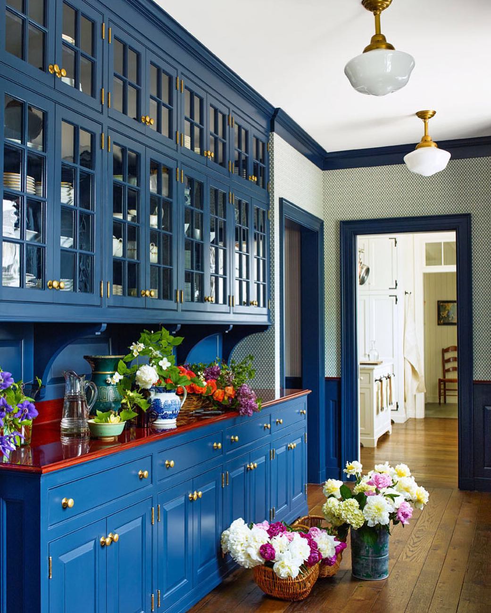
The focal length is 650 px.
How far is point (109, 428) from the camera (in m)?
2.561
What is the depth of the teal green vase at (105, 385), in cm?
281.2
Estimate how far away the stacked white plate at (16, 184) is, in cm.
227.7
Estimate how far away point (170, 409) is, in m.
2.957
